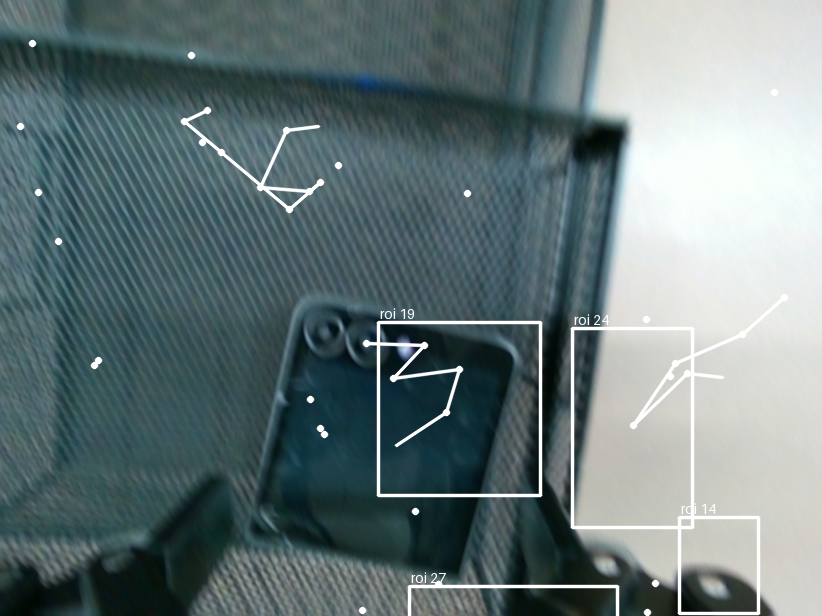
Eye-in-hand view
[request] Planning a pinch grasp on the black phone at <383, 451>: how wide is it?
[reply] My estimate is 7.0 centimetres.
